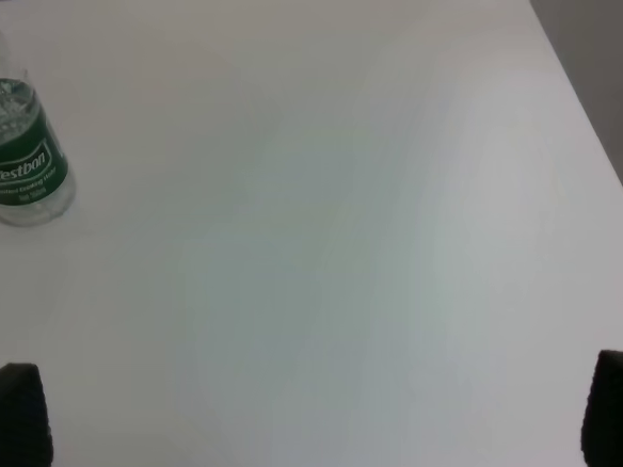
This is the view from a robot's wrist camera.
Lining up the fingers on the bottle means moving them 0.124 m left and 0.006 m up.
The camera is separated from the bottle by 0.285 m.
